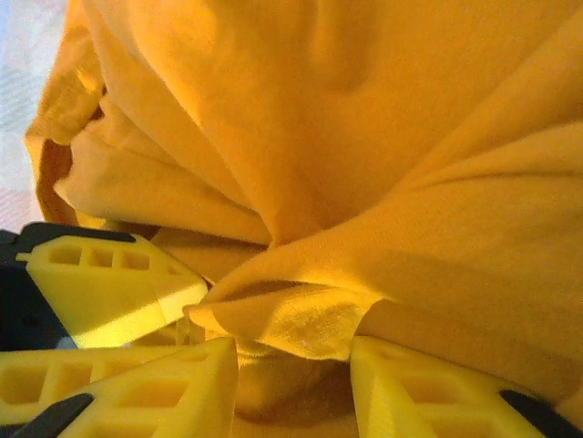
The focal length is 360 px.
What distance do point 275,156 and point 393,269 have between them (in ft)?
0.168

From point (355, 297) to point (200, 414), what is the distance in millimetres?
42

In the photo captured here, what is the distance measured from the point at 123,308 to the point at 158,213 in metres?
0.038

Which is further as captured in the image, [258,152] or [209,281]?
[209,281]

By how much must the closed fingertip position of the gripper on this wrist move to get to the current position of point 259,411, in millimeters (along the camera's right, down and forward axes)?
(-10, 20, 9)

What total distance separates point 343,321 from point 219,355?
0.031 metres

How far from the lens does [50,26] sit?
316 mm

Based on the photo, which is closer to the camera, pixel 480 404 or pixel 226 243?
pixel 480 404

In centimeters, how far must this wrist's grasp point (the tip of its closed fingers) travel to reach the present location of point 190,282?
6.2

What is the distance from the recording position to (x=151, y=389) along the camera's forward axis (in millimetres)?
71

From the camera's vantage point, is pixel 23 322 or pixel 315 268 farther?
pixel 23 322

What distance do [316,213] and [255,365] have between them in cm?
4.8

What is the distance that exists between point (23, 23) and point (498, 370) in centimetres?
48.2

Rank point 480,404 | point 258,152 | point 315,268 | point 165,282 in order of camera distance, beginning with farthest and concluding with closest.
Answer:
point 165,282 > point 258,152 > point 315,268 > point 480,404

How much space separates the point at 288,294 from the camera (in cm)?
8.7

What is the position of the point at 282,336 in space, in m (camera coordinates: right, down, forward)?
(-0.001, 0.029, 0.088)

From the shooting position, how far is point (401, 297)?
0.249 feet

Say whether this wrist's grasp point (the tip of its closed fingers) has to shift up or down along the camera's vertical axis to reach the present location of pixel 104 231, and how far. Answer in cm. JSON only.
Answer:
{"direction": "up", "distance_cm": 3.0}

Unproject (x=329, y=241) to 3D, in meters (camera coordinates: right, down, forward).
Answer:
(0.010, 0.005, 0.083)

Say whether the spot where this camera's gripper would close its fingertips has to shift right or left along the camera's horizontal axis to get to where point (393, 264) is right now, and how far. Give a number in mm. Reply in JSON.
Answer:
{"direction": "right", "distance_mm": 21}

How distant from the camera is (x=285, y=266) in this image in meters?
0.087

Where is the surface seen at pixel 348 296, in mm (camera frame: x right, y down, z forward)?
(14, 18, 85)

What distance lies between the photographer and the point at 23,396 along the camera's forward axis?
91 mm

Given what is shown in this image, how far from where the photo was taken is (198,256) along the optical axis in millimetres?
146

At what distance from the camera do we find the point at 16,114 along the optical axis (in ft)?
1.177

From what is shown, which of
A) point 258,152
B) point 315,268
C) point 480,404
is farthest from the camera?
point 258,152

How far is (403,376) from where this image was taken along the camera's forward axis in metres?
0.070
